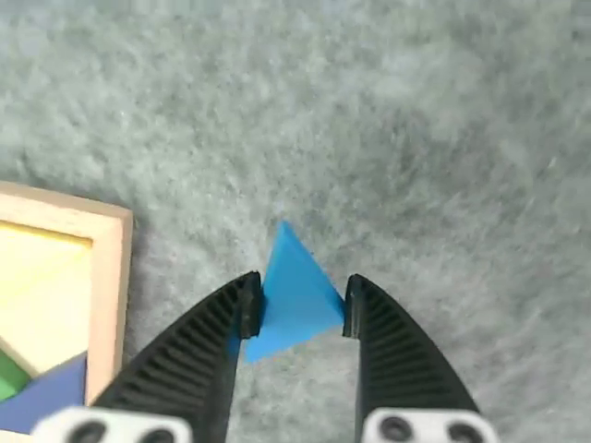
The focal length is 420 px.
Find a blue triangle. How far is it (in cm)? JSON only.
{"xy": [293, 292], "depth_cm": 12.2}
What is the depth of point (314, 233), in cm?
14.8
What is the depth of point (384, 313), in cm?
11.1
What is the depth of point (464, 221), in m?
0.15
